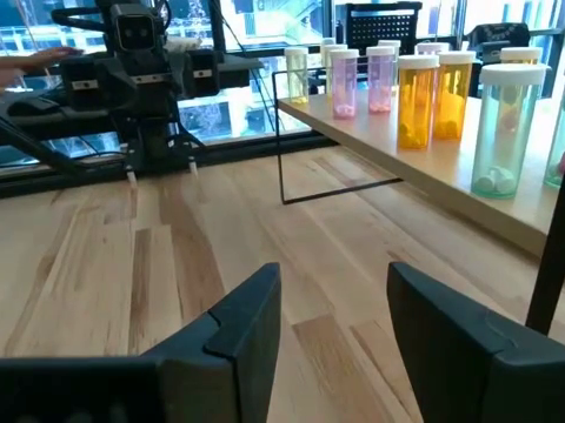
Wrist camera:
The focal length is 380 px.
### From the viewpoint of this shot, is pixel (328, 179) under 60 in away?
yes

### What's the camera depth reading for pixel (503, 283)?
14.0 in

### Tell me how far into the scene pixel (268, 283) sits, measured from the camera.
3.5 in

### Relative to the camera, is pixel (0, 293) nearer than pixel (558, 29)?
yes

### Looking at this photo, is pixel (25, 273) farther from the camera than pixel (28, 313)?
yes

